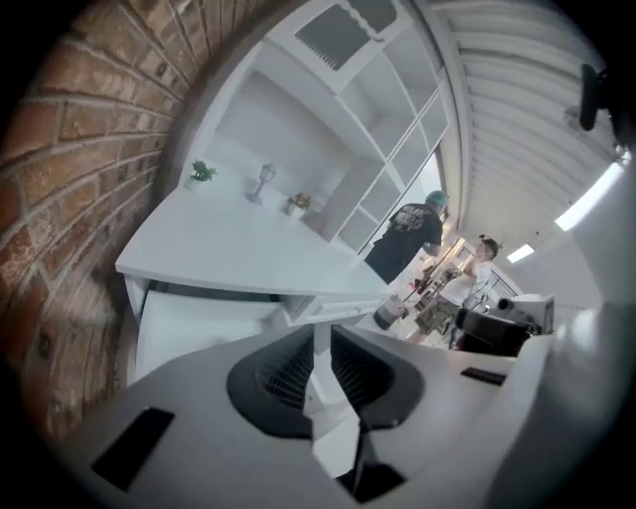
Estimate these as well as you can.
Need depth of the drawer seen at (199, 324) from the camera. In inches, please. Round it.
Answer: Roughly 12 inches from the viewpoint.
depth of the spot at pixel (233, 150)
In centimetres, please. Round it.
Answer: It's about 56 centimetres away.
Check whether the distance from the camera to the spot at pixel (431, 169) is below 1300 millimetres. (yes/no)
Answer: no
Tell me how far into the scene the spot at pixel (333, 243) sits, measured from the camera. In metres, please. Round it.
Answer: The spot at pixel (333, 243) sits about 0.88 metres away.
